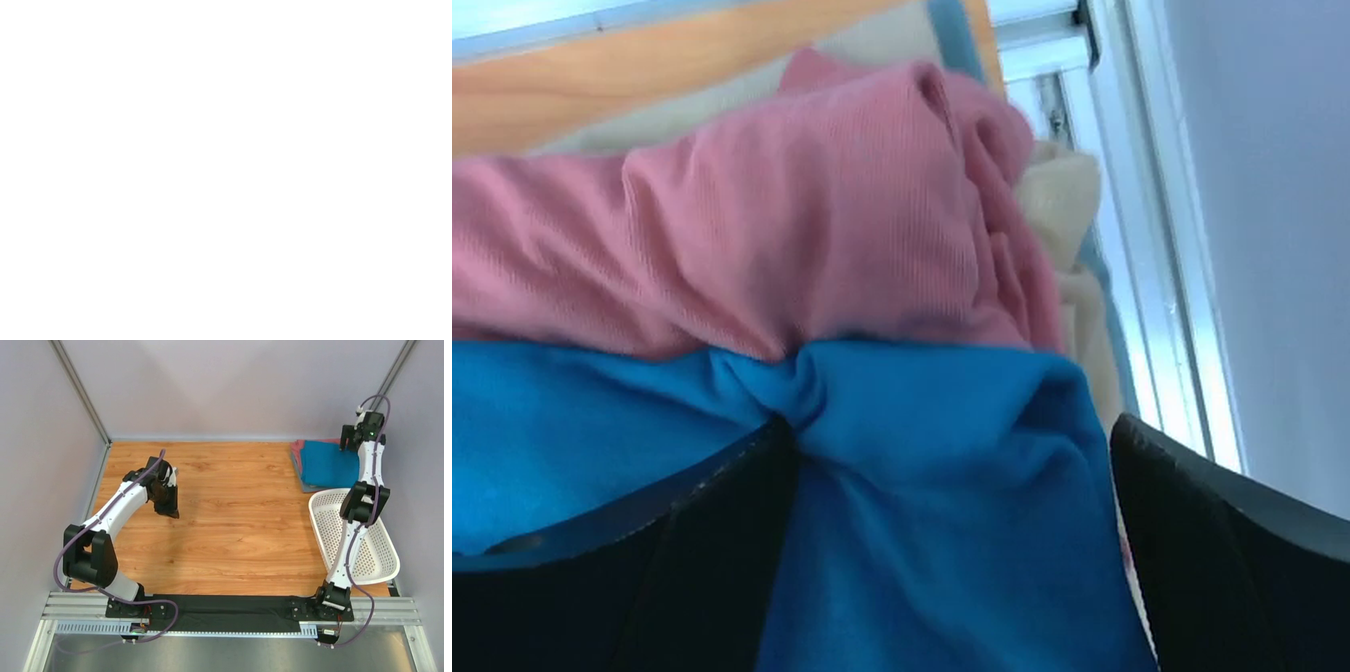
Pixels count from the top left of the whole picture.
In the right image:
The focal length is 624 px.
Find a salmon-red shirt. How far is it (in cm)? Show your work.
Position in the image: (774, 242)
Edge pixels: (749, 107), (758, 357)
Size in the image = √((758 − 749)² + (357 − 107)²) = 250 px
True size ≈ 4.4 cm
Distance from the camera = focal length × true size / size in the image = 624 × 4.4 / 250 = 11.0 cm
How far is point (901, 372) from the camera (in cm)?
11.2
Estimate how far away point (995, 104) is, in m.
0.128
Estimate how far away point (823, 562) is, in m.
0.116
